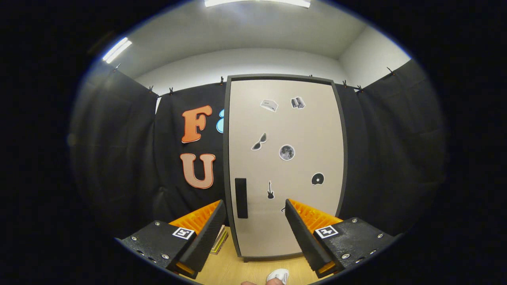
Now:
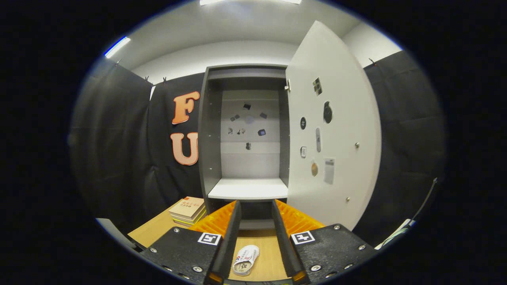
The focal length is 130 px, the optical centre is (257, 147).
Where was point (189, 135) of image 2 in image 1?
[202, 156]
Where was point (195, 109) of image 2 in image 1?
[208, 127]
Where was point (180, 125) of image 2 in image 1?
[190, 144]
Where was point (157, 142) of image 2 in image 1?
[165, 162]
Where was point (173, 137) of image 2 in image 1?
[183, 158]
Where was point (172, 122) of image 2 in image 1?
[182, 140]
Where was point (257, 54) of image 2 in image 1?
[270, 65]
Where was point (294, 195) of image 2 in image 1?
hidden
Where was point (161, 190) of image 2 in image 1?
[172, 213]
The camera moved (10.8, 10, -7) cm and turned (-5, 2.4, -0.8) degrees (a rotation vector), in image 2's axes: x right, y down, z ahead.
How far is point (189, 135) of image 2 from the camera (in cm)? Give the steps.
In image 1: (202, 156)
Lens distortion: too large to triangulate
Depth ≈ 89.6 cm
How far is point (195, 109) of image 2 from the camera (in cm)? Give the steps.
In image 1: (208, 127)
Lens distortion: too large to triangulate
Depth ≈ 90.5 cm
